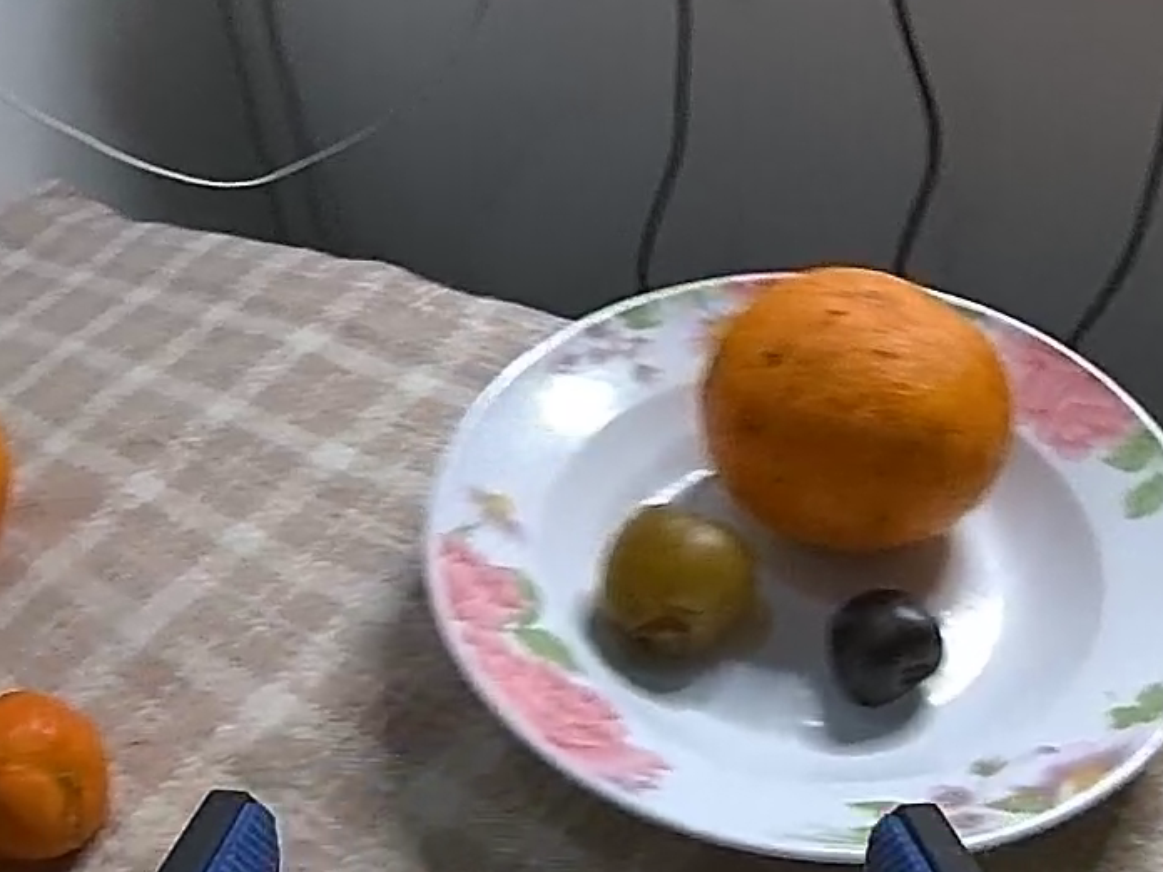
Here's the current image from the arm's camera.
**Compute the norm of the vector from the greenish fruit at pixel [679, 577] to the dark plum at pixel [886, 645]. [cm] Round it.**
That's roughly 4 cm.

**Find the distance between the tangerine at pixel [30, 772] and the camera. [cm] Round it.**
I'd estimate 19 cm.

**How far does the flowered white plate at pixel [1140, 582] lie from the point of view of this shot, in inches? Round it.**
Looks like 8 in.

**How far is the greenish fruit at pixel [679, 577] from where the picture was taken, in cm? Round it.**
21 cm from the camera.

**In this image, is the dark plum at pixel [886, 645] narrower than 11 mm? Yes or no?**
No.

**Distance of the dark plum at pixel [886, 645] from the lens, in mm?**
Somewhere near 200 mm.

